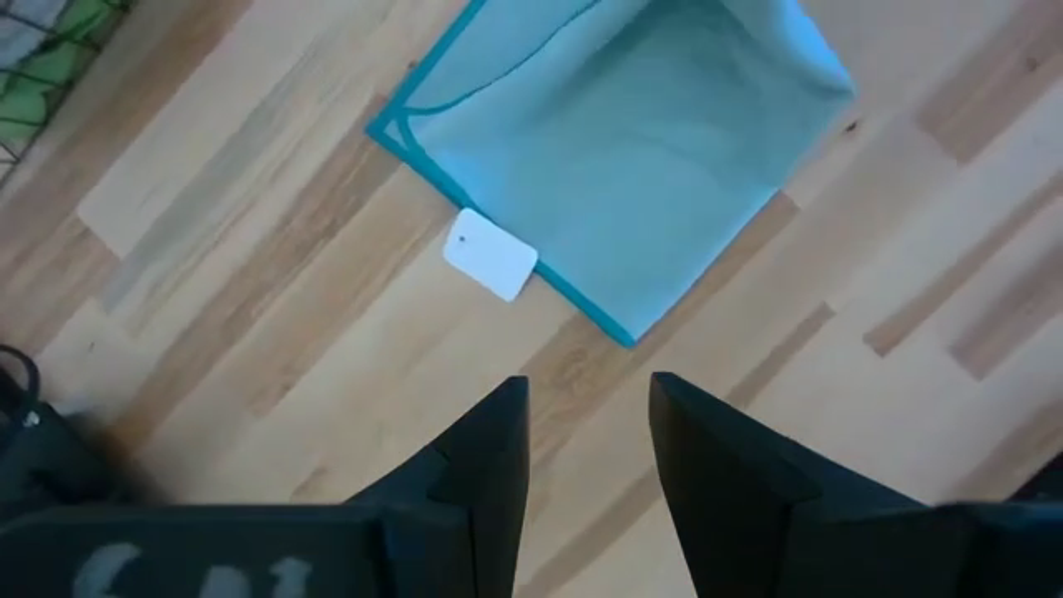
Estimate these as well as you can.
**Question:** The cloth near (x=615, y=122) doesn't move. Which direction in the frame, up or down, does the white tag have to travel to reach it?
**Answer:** up

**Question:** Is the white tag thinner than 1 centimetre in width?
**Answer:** no

